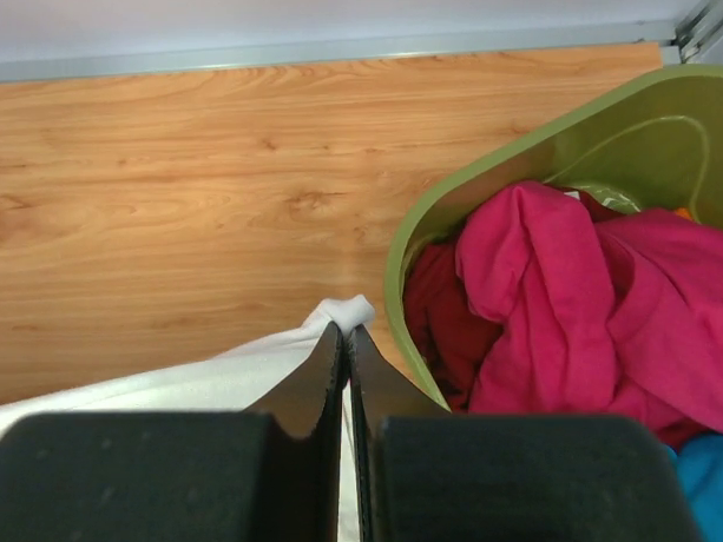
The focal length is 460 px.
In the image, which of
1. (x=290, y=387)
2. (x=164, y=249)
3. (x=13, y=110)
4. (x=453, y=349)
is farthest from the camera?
(x=13, y=110)

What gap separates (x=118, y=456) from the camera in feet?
0.103

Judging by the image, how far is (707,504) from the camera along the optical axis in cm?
26.8

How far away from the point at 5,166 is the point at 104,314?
0.632ft

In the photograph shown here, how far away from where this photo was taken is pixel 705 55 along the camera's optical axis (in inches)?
18.91

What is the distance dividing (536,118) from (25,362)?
1.770 feet

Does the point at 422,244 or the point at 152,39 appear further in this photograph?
the point at 152,39

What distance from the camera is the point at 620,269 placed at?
0.312 meters

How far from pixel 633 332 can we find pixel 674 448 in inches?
3.06

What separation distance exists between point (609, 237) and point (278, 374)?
0.250m

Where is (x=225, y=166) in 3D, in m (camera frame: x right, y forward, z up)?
(-0.134, 0.447, 0.103)

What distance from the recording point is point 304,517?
0.055 meters

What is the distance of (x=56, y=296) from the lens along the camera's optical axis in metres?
0.424

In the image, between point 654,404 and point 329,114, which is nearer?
point 654,404

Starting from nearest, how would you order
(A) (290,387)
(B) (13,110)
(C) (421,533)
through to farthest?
(C) (421,533)
(A) (290,387)
(B) (13,110)

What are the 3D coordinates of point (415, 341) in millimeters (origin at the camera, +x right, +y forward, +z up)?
(40, 343, -53)

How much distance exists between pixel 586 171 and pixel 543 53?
0.161m

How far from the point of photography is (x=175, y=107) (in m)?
0.461

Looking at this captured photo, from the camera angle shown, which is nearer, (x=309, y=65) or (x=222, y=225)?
(x=222, y=225)

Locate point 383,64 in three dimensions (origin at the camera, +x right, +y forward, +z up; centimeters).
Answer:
(2.3, 46.7, 21.1)

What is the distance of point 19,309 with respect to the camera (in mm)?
422

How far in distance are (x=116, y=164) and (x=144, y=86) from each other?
0.089 metres

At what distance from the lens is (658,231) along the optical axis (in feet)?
1.081
